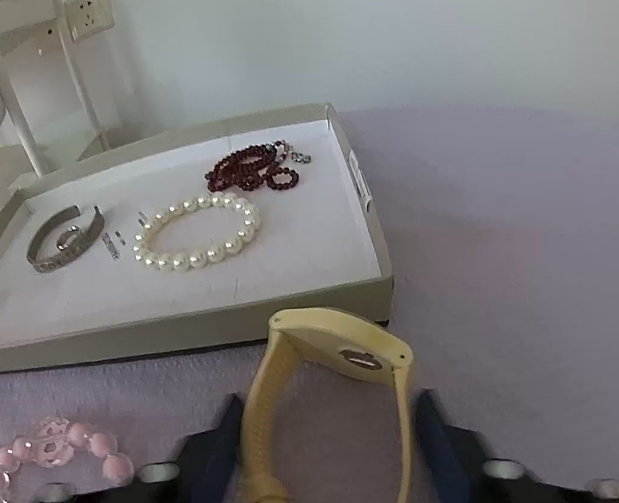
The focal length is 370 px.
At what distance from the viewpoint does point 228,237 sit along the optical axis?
0.20m

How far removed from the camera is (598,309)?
5.37 inches

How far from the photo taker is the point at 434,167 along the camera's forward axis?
0.762 feet

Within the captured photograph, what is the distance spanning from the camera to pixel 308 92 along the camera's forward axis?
636mm

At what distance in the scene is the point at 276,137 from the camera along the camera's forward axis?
0.27 metres

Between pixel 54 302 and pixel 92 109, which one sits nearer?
pixel 54 302

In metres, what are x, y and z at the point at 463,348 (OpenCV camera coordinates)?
(0.061, 0.037, 0.133)

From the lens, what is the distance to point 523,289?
0.495 ft

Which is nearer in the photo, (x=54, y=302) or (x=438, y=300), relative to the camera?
(x=438, y=300)

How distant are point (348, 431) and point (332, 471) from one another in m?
0.01

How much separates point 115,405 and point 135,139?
65.8cm

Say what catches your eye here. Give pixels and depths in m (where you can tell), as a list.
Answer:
- pearl bracelet (189, 261)
- tray (152, 336): 0.133 m
- yellow wristwatch (333, 336): 0.104 m

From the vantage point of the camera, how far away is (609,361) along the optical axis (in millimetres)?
116

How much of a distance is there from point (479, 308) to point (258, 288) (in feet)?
0.33

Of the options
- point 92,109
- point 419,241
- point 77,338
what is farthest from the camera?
point 92,109

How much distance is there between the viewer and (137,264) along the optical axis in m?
0.19

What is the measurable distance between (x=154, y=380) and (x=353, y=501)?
0.09 m

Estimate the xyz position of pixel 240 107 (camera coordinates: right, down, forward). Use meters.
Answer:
(-0.128, -0.270, 0.644)
